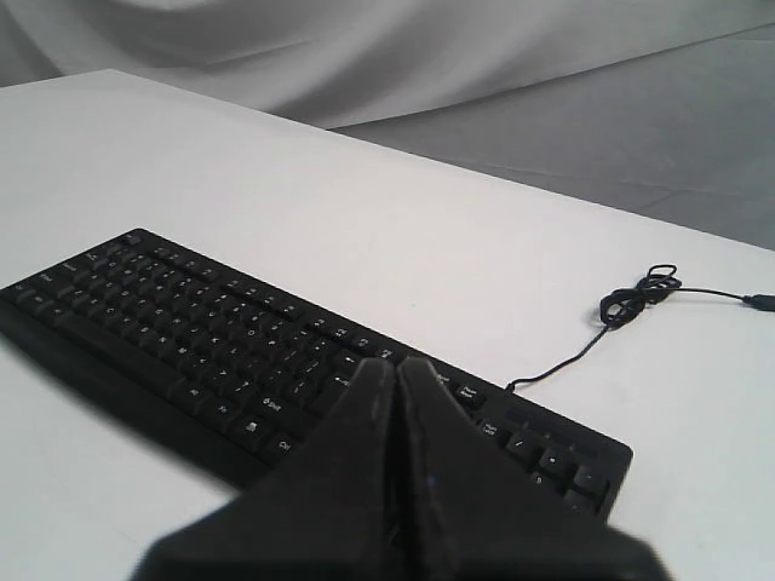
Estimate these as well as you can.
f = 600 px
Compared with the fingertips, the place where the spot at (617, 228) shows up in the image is higher.
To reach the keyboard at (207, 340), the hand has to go left.
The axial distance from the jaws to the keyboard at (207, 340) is 10 inches.
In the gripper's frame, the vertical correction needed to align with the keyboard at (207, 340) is 4 inches down.
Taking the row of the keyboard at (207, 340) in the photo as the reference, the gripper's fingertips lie below it.
